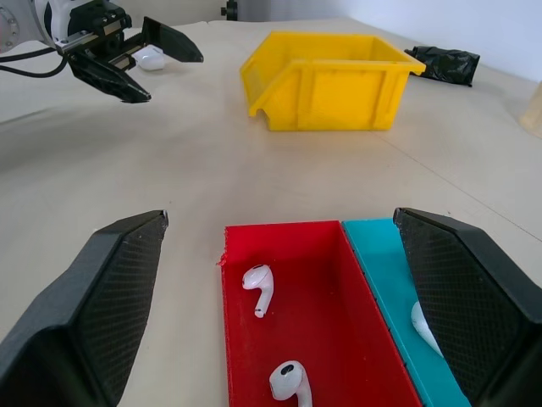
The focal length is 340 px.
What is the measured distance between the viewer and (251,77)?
17.54 inches

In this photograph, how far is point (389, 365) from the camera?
173 mm

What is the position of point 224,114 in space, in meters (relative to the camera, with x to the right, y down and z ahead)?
(-0.058, -0.121, 0.456)

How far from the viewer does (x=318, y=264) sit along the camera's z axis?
10.06 inches

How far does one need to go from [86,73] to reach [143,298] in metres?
0.315

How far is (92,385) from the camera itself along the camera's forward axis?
0.061 m

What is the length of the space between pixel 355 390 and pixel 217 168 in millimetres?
245

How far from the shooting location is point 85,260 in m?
0.068

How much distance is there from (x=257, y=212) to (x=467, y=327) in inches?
9.60

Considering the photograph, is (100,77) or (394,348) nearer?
(394,348)

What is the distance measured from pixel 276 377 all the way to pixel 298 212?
6.12 inches

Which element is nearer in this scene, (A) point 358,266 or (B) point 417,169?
(A) point 358,266

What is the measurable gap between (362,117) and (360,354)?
0.300 meters

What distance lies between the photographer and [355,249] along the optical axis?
8.91 inches

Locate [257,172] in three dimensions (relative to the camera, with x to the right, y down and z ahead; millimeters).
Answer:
(-11, -33, 357)

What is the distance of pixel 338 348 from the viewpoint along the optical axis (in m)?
0.209

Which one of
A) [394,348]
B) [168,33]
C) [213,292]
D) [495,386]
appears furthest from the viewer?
[168,33]

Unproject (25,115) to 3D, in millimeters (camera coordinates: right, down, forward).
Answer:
(-304, -110, 414)

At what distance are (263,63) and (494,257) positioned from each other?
0.420 metres

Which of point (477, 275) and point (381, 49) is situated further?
point (381, 49)

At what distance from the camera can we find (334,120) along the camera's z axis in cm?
41.7

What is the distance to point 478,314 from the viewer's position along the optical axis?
0.065 m

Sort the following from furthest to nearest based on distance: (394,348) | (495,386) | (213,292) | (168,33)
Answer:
(168,33), (213,292), (394,348), (495,386)
